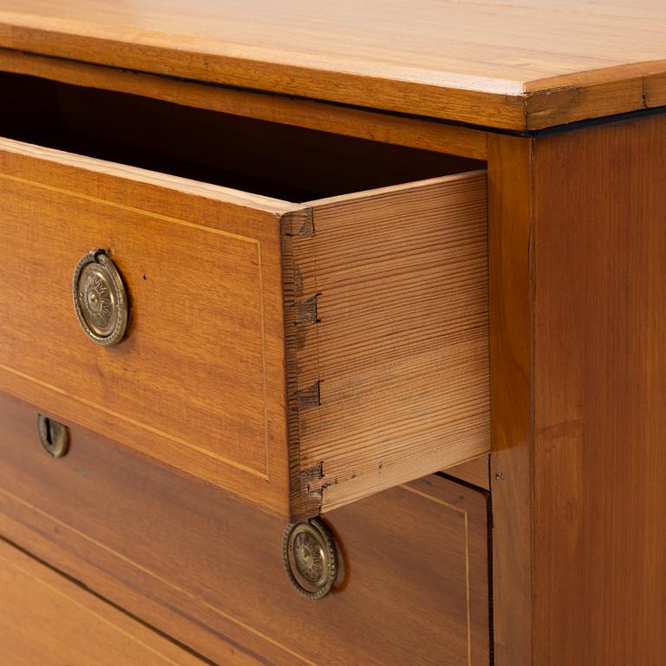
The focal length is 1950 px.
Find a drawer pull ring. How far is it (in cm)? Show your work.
Location: (100, 298)
Endpoints: (91, 251), (108, 345)
Span in the image = √((108 - 91)² + (345 - 251)²) = 96 px
Physical span ≈ 5.4 cm
Distance = focal length · physical span / span in the image = 1950 · 5.4 / 96 = 109.7 cm
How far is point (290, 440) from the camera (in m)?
1.001
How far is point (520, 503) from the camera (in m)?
1.091
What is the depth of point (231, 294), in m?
1.014
